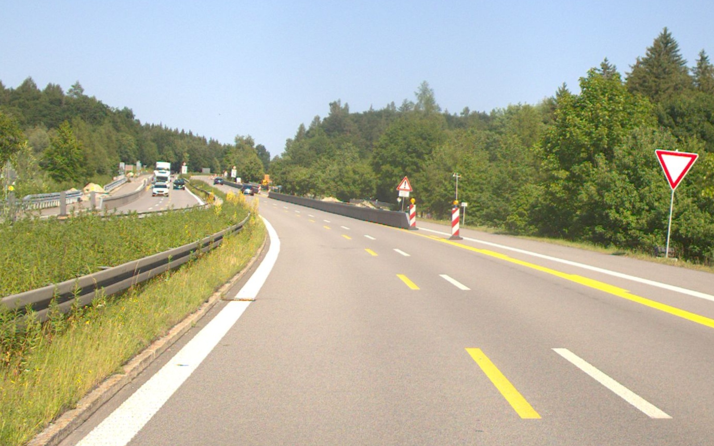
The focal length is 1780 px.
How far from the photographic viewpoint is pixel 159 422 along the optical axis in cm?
1195

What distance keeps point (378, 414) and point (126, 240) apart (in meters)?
8.91

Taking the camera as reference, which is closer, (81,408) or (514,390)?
(81,408)

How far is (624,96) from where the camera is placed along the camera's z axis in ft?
233

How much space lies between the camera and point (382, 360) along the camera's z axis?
16.6 meters

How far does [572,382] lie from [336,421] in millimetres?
3175

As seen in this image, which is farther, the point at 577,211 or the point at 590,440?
the point at 577,211

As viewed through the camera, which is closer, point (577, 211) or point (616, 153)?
point (616, 153)

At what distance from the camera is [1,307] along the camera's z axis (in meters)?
12.3

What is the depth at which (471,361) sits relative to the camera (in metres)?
16.6

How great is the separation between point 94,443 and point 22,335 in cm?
191

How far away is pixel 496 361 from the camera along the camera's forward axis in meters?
16.4

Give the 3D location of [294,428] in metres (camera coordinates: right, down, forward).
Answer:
(-0.41, 1.34, 11.67)

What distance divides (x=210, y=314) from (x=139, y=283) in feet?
3.59

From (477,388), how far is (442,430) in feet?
8.46

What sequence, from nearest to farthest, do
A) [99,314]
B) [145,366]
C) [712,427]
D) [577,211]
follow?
[712,427], [145,366], [99,314], [577,211]

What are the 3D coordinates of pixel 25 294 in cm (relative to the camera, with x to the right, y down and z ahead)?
(-244, 52, 1316)

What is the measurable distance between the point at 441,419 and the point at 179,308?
8.05 meters

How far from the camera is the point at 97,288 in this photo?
56.3 feet

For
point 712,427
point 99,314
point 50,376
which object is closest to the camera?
point 712,427

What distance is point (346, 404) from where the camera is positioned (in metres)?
13.0

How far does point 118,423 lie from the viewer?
11.9 meters

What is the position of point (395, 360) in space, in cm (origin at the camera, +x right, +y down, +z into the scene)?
(35, 127, 1652)
